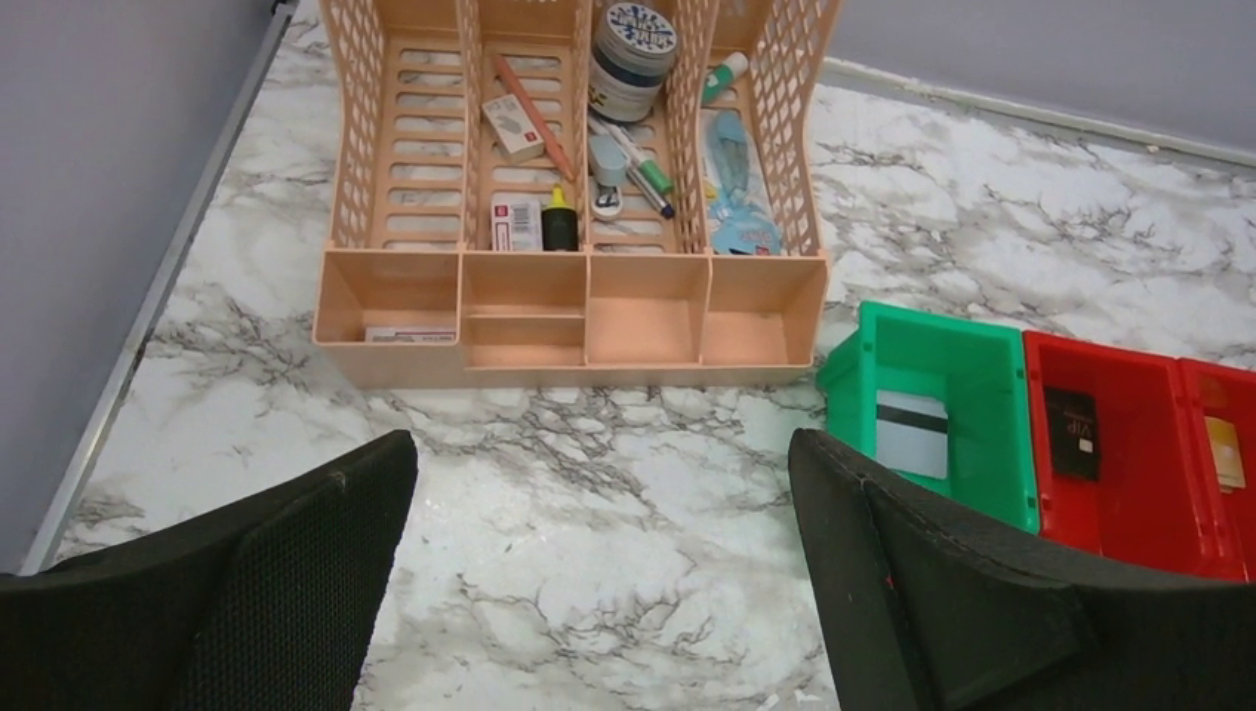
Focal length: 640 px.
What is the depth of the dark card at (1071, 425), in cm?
50.4
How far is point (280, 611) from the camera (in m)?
0.091
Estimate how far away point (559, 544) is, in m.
0.436
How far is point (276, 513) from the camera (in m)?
0.092
